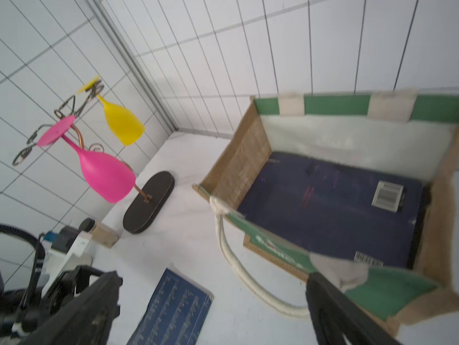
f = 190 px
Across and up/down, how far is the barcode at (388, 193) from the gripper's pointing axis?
right 0.237 m, then down 0.051 m
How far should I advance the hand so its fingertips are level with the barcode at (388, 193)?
0.160 m
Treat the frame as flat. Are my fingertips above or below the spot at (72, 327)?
above
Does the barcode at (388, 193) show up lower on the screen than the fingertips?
no
